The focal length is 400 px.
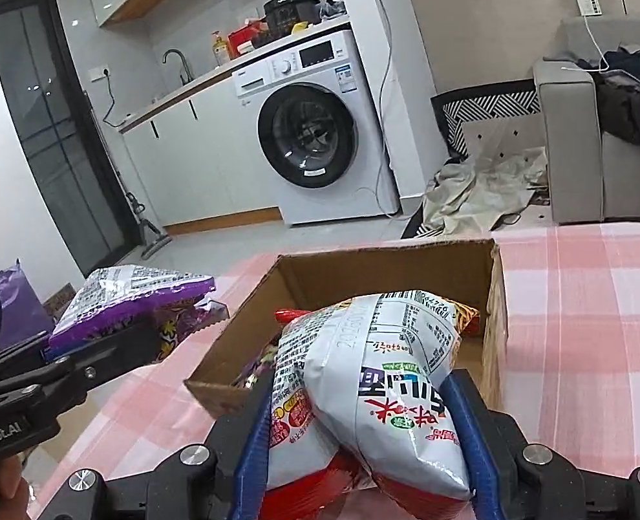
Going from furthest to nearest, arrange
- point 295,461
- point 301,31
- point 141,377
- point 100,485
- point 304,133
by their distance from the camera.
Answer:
point 304,133
point 301,31
point 141,377
point 295,461
point 100,485

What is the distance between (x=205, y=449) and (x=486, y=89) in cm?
202.9

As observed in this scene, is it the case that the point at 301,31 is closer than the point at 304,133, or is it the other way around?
the point at 301,31

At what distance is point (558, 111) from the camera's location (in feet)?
3.25

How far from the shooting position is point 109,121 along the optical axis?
2250mm

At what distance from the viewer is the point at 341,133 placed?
1.59 m

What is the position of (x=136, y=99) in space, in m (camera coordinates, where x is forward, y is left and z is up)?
(2.377, 1.287, 1.108)

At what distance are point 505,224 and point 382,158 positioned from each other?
0.57 metres

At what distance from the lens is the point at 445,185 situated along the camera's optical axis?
1.64 meters

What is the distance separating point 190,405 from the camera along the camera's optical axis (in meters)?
0.39

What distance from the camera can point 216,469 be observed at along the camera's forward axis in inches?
2.99

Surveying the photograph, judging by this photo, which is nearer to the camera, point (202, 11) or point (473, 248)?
point (473, 248)

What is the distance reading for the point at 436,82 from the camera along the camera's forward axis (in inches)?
72.11

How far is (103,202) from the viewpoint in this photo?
2.31 metres

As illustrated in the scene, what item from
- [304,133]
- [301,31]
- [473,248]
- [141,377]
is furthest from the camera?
[304,133]

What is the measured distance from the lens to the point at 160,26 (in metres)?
2.31

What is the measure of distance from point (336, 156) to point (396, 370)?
5.265 ft

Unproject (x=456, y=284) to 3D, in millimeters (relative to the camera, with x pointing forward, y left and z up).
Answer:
(299, -106, -19)

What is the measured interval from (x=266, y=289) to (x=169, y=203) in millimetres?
2381

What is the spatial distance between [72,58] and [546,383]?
283.2 centimetres

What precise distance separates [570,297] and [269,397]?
331 millimetres

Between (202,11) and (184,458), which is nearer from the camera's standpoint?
(184,458)

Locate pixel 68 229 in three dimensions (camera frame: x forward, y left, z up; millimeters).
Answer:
(2115, 1576, 210)
